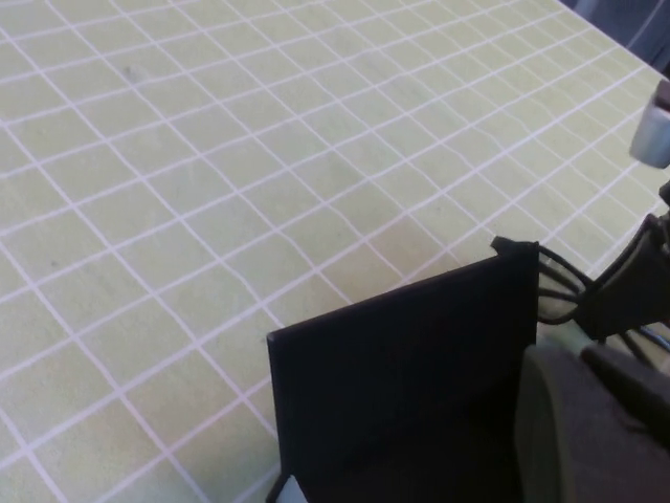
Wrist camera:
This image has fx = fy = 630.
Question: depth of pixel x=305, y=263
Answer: Seen from the camera, pixel x=305, y=263 lies at a depth of 41.1 centimetres.

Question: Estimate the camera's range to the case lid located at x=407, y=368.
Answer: From the lens, the case lid located at x=407, y=368 is about 31.1 centimetres away.

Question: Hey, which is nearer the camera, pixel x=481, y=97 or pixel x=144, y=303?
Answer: Pixel x=481, y=97 and pixel x=144, y=303 differ in depth, and the closer of them is pixel x=144, y=303.

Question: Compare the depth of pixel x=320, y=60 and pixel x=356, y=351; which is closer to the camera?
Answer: Depth-wise, of pixel x=320, y=60 and pixel x=356, y=351, the nearer is pixel x=356, y=351.

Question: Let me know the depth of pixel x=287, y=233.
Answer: The estimated depth of pixel x=287, y=233 from the camera is 42.4 centimetres.

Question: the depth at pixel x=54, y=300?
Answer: Pixel x=54, y=300 has a depth from the camera of 34.4 centimetres.

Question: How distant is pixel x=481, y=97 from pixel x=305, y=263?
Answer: The distance from pixel x=305, y=263 to pixel x=481, y=97 is 29.1 centimetres.

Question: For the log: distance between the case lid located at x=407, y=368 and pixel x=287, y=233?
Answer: Going straight from the case lid located at x=407, y=368 to pixel x=287, y=233 covers 15.0 centimetres.

